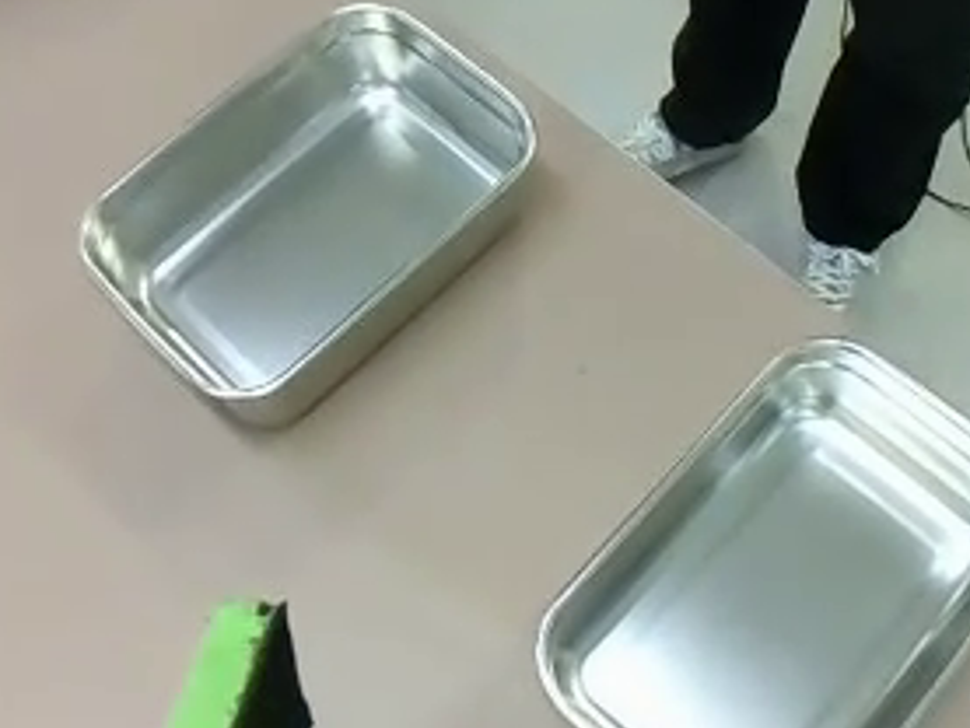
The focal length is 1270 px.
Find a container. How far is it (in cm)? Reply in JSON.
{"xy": [772, 621], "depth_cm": 47.0}
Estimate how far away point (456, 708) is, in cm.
47.8
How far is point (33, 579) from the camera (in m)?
0.500
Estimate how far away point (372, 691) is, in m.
0.481
